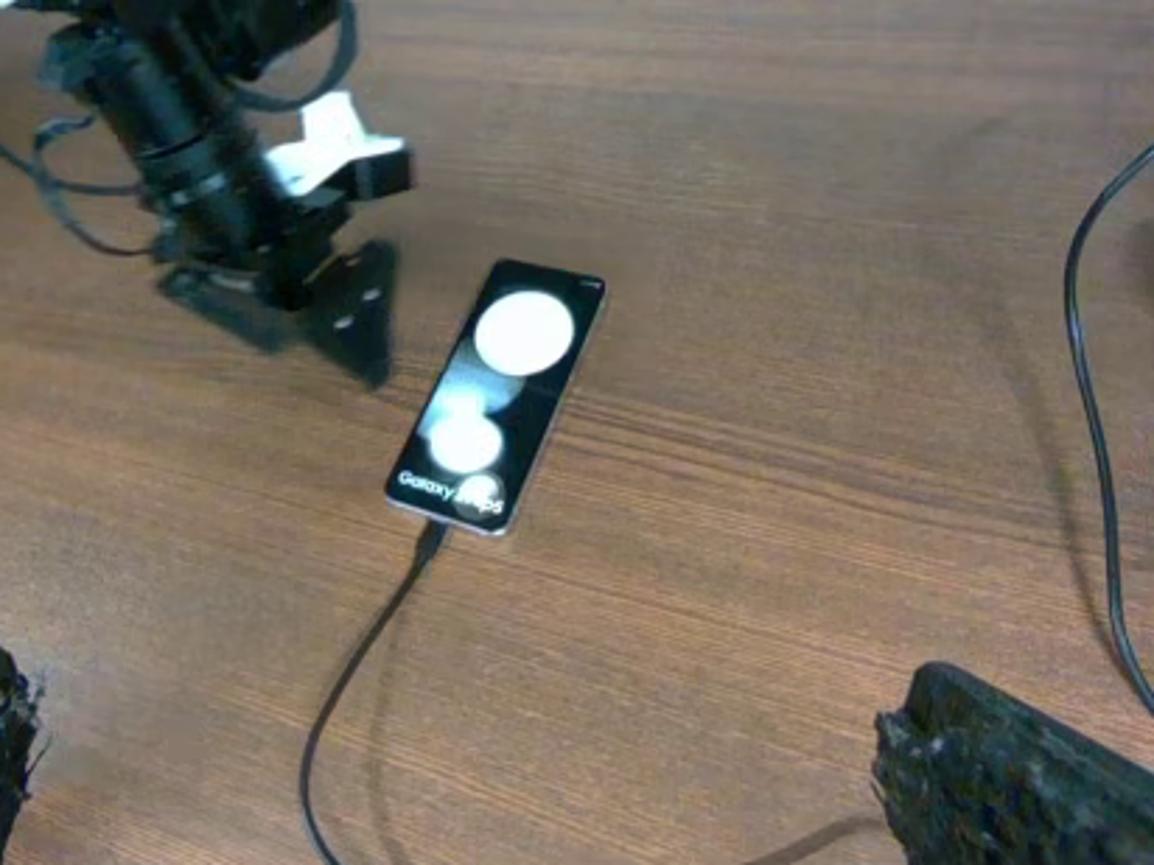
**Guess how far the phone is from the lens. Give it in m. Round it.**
0.49 m.

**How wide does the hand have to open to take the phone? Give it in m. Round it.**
0.07 m.

